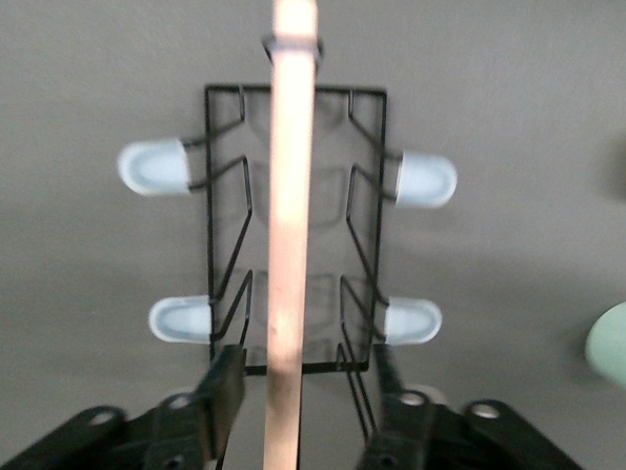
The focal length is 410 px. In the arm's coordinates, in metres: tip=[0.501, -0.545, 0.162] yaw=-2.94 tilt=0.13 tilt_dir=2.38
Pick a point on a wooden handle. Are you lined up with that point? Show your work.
Wooden handle: at (295, 11)
Where the gripper would land: (306, 377)
Error right in the picture ≈ 0.001 m
Error up in the picture ≈ 0.140 m
Picture right, in the arm's axes = (cos(yaw), sin(yaw)) = (cos(-2.94), sin(-2.94)) = (-0.980, -0.200)
Picture up, in the arm's axes = (-sin(yaw), cos(yaw)) = (0.200, -0.980)
Move = error right × picture right + error up × picture up = 0.001 × (-0.980, -0.200) + 0.140 × (0.200, -0.980) = (0.027, -0.137) m
New position = tip + move = (0.501, -0.545) + (0.027, -0.137) = (0.528, -0.682) m
Length of the move = √(0.027² + (-0.137)²) = 0.140 m
Lined up (within 0.02 m)? 0.140 ≥ 0.02, so no
